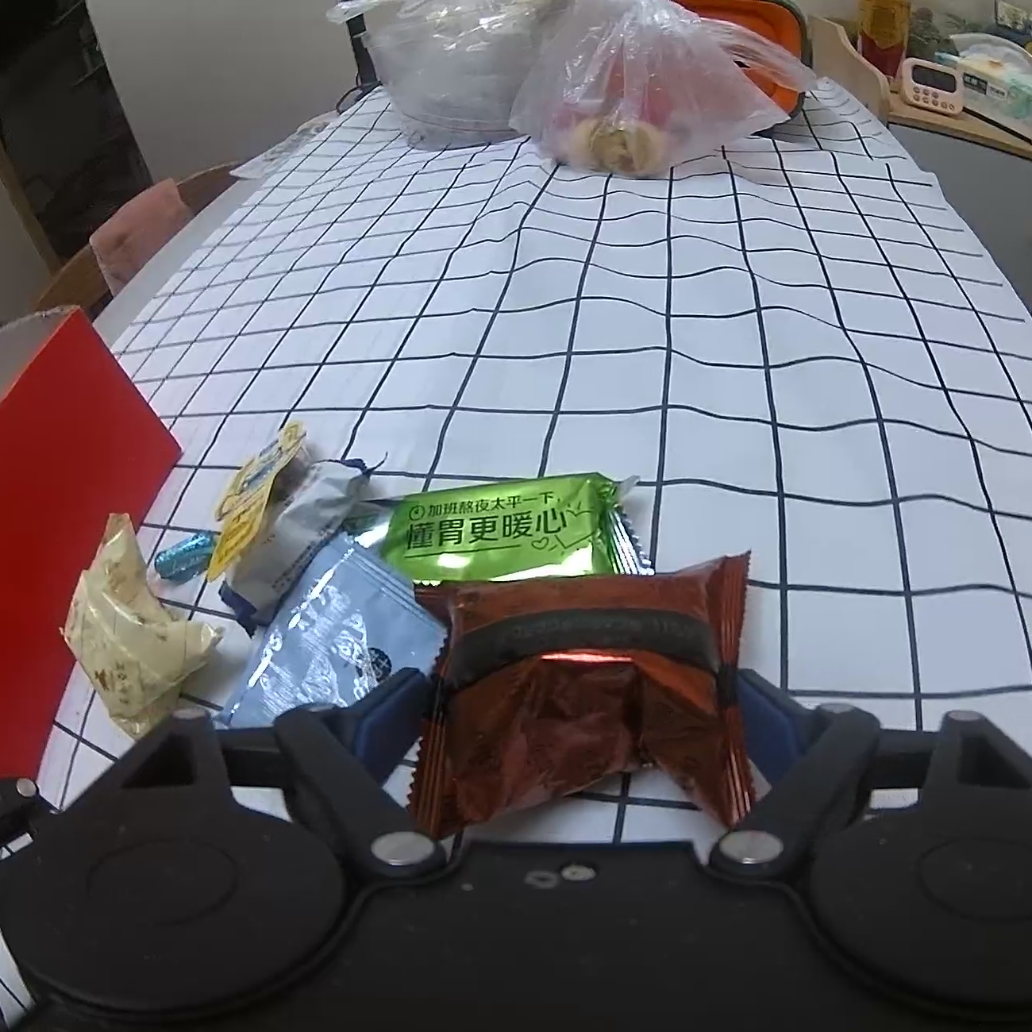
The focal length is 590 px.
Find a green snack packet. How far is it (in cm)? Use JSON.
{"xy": [503, 536], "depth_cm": 19.6}
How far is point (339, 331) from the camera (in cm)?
31.5
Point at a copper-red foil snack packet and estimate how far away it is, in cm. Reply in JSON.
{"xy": [586, 684], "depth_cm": 12.3}
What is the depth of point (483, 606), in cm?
13.5
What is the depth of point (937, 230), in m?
0.332
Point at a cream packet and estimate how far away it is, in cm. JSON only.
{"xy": [127, 633], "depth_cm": 16.4}
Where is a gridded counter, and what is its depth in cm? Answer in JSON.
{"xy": [751, 356], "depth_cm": 26.1}
